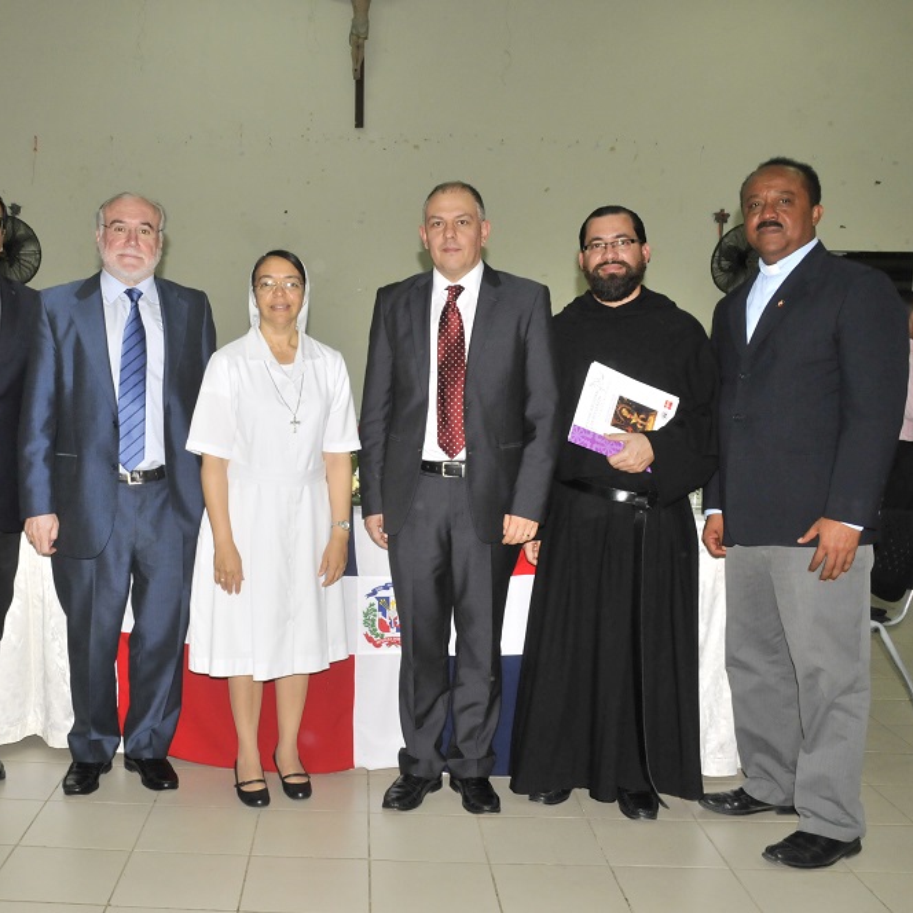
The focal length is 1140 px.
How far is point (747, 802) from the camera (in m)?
3.189
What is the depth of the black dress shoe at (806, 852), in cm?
295.2
